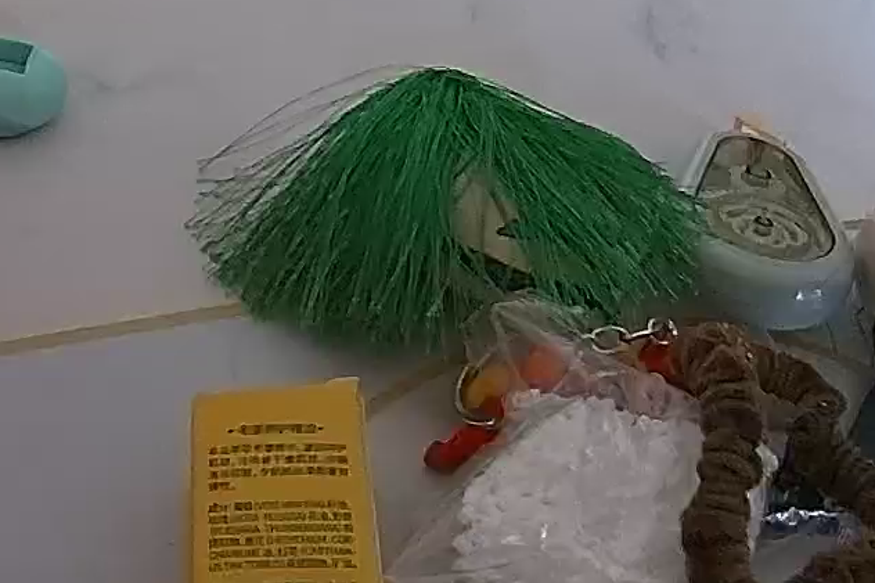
> What's your best estimate of how long the green tassel located at (434, 197) is?
a. 0.9 inches
b. 4.5 inches
c. 2.7 inches
d. 1.6 inches
b. 4.5 inches
> How far into the scene is the green tassel located at (434, 197), counting from the camera?
a. 8.5 inches
b. 4.8 inches
c. 15.2 inches
a. 8.5 inches
